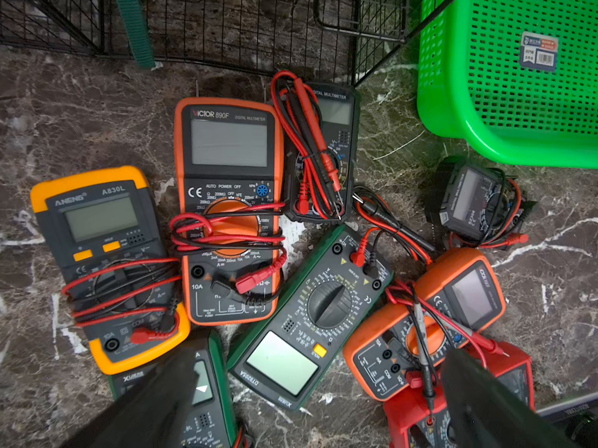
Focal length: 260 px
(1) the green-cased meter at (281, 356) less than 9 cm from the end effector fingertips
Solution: No
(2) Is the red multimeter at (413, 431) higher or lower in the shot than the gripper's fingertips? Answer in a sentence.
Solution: In the shot, the red multimeter at (413, 431) appears lower than the gripper's fingertips.
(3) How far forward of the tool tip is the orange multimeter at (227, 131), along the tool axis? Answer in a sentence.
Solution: The approach depth from the fingertips to the orange multimeter at (227, 131) is about 14 cm.
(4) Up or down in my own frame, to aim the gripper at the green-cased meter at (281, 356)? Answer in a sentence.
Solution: In the gripper frame, pointing straight at the green-cased meter at (281, 356) requires the gripper to move down.
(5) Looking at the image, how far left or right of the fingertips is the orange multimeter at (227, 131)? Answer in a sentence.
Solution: To line the gripper up with the orange multimeter at (227, 131), it needs to move 7 cm left.
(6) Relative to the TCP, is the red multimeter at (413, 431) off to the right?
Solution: Yes
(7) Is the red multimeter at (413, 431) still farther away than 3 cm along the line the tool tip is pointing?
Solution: Yes
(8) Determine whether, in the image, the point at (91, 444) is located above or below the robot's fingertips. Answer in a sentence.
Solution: The point at (91, 444) appears below the robot's fingertips in the image.
